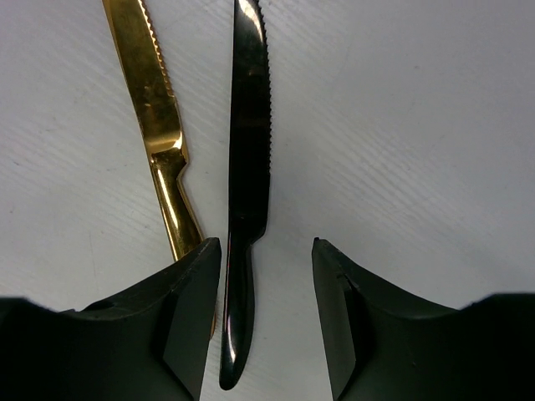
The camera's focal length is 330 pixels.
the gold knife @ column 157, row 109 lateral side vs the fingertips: left
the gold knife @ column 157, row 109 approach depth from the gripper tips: 5 cm
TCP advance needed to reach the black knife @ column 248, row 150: 4 cm
